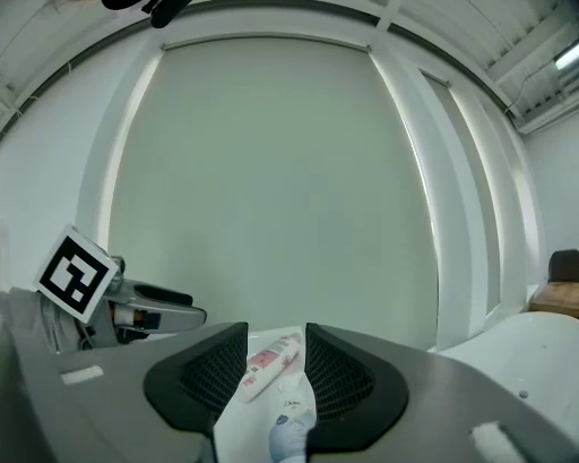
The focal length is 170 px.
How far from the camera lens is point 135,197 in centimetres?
54.4

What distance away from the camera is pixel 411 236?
0.725 meters

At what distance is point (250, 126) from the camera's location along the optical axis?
668mm

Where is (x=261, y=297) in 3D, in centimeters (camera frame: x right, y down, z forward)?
(-9.5, 23.0, 56.6)

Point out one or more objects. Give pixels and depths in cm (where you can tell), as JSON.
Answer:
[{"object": "blue label", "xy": [292, 435]}, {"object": "pink-and-white bottle", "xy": [270, 365], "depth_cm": 28.0}]

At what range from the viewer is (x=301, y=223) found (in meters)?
0.633

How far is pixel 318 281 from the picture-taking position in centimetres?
60.9

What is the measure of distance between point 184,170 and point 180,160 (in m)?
0.057

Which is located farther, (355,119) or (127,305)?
(355,119)

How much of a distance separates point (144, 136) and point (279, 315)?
0.989 m

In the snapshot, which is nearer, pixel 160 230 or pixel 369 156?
pixel 160 230

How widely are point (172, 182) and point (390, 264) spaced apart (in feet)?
3.157

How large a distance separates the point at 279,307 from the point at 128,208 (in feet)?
2.394

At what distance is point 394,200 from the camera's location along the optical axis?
0.735 m

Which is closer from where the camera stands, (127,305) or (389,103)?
(127,305)

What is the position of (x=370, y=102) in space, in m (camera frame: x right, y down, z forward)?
(0.484, -0.757, 0.834)

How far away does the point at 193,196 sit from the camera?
1.916ft

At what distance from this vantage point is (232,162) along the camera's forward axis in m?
0.628
